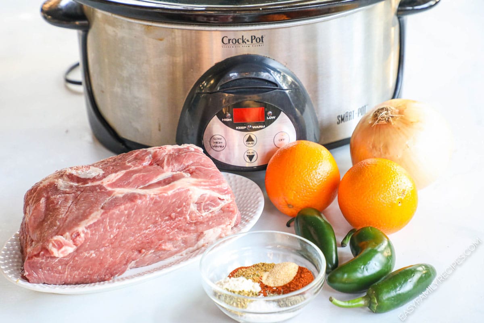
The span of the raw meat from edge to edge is 10.4 cm.
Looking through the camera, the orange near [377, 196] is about 80.5 cm away.
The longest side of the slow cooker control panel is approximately 9.6 cm.
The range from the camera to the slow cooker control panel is 89.0 cm.
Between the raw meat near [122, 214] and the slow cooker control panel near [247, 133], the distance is 18.3 cm.
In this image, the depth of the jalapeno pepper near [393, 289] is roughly 72.8 cm.
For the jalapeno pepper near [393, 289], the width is 2.8 cm.
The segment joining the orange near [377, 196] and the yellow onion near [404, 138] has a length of 9.5 cm.
